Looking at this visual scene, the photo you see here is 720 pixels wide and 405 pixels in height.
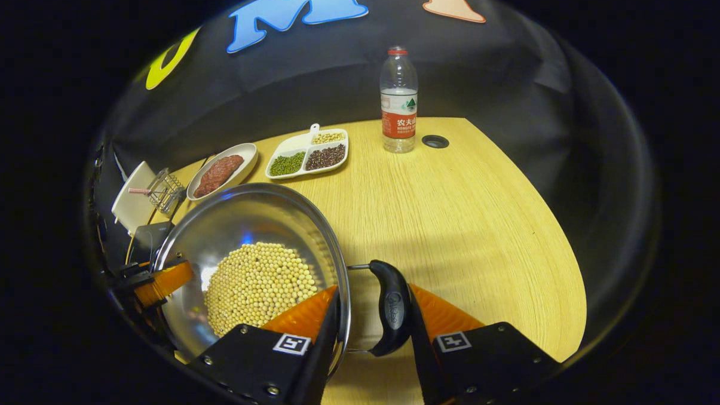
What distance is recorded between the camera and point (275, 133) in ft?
1.544

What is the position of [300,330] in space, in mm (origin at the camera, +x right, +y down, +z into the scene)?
(-31, 72, 73)

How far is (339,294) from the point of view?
11.0 centimetres

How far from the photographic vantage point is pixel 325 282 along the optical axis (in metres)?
0.160

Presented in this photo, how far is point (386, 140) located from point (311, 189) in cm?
16.5

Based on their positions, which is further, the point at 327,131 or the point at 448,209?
the point at 327,131

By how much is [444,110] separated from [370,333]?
54.6 cm

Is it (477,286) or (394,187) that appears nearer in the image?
(477,286)

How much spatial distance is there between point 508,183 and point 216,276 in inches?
18.24

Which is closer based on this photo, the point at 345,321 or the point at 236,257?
the point at 345,321

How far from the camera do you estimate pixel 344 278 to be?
0.364 feet

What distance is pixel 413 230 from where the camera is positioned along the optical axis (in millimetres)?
219

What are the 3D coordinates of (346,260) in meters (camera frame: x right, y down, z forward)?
(-0.016, 0.074, 0.206)

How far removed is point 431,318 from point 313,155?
0.341m

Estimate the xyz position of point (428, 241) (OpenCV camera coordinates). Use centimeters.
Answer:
(7.8, 5.0, 20.5)

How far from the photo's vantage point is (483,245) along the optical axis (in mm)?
187

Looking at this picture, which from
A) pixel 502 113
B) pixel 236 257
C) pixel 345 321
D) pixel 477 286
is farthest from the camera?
pixel 502 113

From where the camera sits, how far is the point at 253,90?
0.350 metres

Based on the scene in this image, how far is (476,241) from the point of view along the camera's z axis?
0.630 feet

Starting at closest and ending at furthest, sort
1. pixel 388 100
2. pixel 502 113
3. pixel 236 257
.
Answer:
pixel 236 257
pixel 388 100
pixel 502 113

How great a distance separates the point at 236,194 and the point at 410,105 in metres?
0.282

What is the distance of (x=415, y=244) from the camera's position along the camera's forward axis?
0.678ft

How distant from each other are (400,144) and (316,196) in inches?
6.90
